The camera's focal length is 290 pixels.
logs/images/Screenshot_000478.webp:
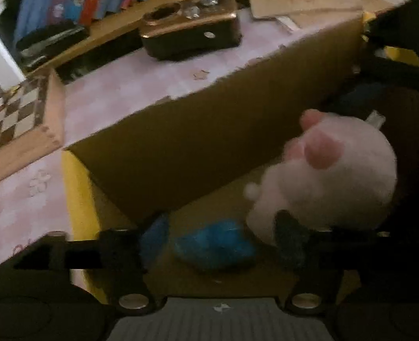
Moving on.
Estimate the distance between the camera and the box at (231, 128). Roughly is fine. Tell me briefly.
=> Approximately 8 in.
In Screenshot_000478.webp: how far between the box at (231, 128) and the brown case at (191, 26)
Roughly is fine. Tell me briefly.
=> Around 8 in.
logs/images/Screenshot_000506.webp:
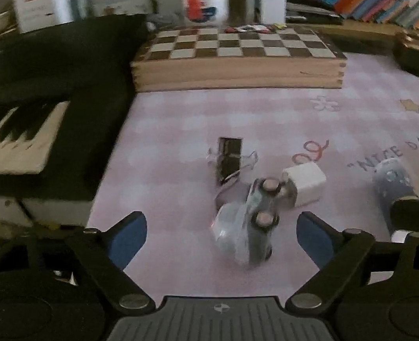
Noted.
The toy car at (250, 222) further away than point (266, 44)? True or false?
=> False
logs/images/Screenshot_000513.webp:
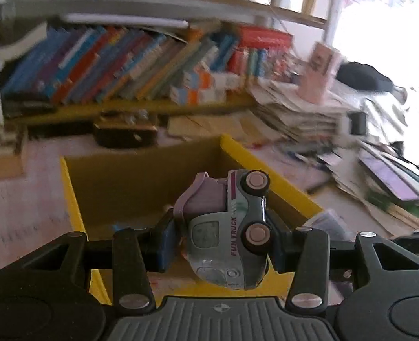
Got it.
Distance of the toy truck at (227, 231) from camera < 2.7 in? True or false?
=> False
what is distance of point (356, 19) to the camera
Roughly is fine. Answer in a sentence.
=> Point (356, 19) sits about 49 in away.
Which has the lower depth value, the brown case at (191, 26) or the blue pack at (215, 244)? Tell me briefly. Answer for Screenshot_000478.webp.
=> Should be the blue pack.
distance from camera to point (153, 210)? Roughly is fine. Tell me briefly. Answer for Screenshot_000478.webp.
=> About 9 in.
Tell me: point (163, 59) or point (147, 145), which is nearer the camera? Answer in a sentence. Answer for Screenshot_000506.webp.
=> That's point (147, 145).
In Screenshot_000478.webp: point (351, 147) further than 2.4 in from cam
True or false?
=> True
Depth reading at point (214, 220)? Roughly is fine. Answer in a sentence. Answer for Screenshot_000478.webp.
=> It's 10 in away.
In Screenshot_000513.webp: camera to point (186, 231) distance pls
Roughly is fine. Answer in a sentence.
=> It's about 5 in away.
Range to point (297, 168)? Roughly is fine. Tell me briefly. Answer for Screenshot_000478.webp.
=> About 6 in from the camera.
